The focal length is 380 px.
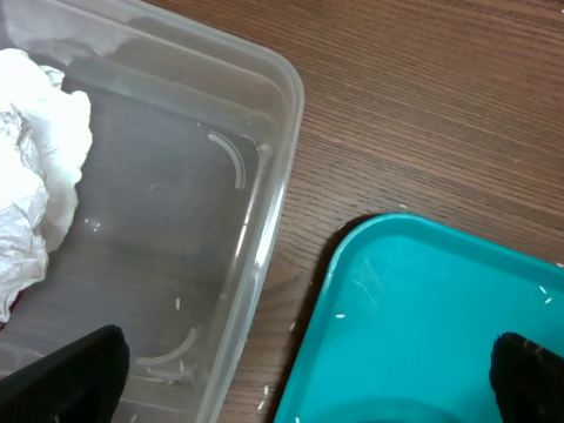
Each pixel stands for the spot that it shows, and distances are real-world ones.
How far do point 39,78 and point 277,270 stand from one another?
173mm

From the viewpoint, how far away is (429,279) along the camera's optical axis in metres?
0.25

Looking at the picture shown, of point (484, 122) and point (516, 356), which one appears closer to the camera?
point (516, 356)

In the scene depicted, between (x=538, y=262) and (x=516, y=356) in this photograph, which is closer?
(x=516, y=356)

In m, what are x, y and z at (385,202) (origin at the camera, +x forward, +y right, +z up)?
(0.258, 0.072, 0.006)

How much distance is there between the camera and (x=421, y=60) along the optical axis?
0.870 ft

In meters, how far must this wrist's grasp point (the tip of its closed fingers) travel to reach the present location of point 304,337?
0.15

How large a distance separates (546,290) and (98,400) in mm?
289

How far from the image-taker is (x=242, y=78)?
255 millimetres

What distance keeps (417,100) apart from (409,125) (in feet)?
0.06

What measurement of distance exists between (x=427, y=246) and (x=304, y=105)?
12.7 centimetres

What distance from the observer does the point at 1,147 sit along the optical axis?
0.19 metres

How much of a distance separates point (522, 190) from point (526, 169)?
0.054 ft

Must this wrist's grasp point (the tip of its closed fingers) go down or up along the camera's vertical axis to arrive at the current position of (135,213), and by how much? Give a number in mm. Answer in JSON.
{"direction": "up", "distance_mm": 33}

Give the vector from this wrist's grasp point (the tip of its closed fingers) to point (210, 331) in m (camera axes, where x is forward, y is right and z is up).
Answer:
(0.147, -0.050, -0.041)

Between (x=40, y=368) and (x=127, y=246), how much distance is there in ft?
0.58

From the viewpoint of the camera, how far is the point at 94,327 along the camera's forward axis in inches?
9.35

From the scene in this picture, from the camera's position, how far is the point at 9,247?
0.19 metres

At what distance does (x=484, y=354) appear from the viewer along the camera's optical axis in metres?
0.25

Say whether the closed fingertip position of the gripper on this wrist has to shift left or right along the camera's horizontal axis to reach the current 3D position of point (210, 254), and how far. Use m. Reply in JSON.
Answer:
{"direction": "left", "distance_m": 0.051}

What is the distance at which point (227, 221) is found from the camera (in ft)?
0.81

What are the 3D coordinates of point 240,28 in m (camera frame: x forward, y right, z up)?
(0.257, -0.027, 0.122)

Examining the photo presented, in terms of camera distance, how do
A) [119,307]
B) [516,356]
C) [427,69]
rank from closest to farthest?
[516,356] < [119,307] < [427,69]

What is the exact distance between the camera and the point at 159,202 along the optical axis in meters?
0.24

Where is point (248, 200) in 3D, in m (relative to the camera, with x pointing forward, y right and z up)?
(0.249, -0.021, 0.007)

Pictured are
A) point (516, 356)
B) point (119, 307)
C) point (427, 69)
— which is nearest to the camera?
point (516, 356)
